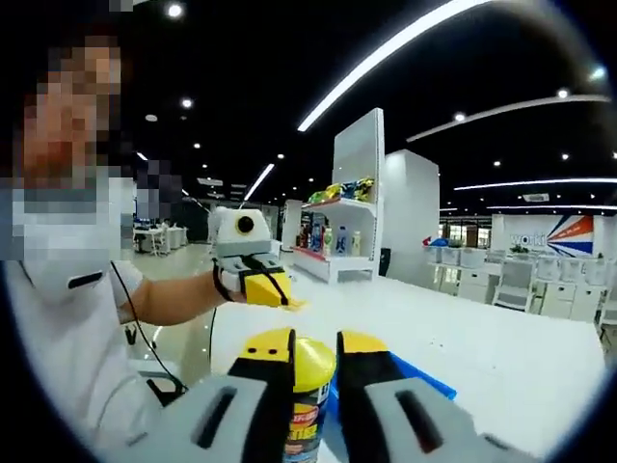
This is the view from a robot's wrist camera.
Compute the norm of the vector from the spot at pixel <338, 159> to the spot at pixel <353, 358>. Use feet. Digits only.

6.5

At what distance from the camera does the spot at pixel <338, 63> appear, in feet? Digits only.

5.4

How far off is the spot at pixel <338, 159> from whoever took this picture, in feet? Digits only.

6.2

Give the depth of the spot at pixel <415, 160> relative to the camera. Use feet. Digits only.

9.9

What's the camera depth reading for the spot at pixel <237, 328>, in feet? Digits only.

1.8

What's the range from the camera to the spot at pixel <400, 158>, in feet? Digits only.

9.7

